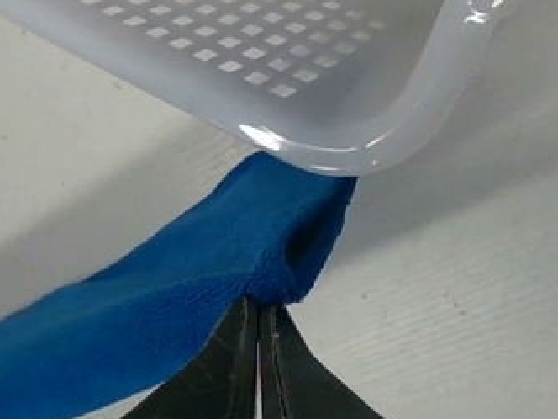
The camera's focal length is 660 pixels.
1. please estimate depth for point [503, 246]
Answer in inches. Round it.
11 inches
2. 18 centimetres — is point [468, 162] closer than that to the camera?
no
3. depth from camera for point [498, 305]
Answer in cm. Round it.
30 centimetres
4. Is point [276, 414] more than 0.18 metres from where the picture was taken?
no
